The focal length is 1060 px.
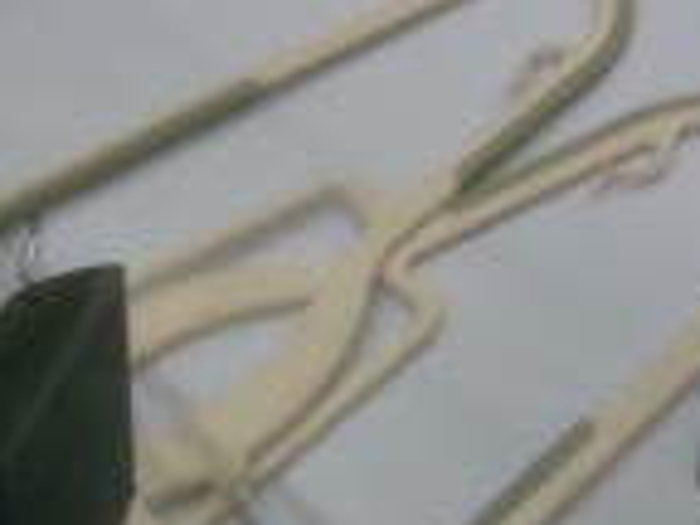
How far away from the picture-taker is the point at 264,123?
344 millimetres

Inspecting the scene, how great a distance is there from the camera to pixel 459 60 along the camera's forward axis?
35.4cm

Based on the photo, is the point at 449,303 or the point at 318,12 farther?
the point at 318,12

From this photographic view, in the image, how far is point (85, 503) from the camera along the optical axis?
0.083 metres

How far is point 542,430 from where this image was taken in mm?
266

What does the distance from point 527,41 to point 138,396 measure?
0.580 feet

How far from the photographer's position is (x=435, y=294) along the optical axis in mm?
294

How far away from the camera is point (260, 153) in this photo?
0.336 m

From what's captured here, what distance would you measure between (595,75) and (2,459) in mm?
300

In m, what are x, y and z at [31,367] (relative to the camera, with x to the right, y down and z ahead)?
(-0.024, 0.008, 0.079)

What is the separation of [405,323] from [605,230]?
0.064m

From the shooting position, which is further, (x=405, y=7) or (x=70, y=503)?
(x=405, y=7)

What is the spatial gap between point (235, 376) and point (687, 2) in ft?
0.662

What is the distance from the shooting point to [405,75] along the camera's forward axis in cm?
35.2

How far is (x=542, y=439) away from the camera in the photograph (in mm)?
265

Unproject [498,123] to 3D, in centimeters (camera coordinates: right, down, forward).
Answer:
(4.6, -4.3, 32.9)

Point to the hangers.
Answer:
[464,211]

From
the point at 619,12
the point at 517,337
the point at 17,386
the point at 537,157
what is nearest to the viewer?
the point at 17,386
